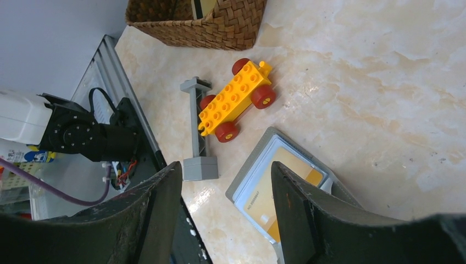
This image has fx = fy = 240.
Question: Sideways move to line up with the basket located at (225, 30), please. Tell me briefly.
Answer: 4 millimetres left or so.

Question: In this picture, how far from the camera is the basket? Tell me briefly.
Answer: Maybe 263 millimetres.

